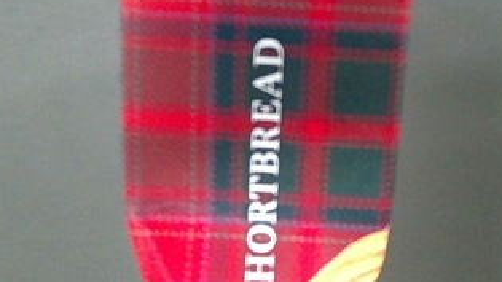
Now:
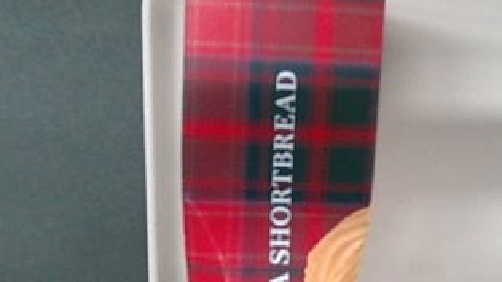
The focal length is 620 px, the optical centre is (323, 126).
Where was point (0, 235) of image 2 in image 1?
out of view
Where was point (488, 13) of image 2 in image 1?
out of view
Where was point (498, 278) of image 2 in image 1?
out of view
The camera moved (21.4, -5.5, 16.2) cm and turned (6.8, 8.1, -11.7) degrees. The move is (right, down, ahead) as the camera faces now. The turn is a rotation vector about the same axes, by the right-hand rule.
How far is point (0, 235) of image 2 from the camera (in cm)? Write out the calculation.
In image 1: out of view, so can't triangulate
Depth ≈ 21.8 cm
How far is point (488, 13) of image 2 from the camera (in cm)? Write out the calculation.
In image 1: out of view, so can't triangulate
Depth ≈ 22.8 cm
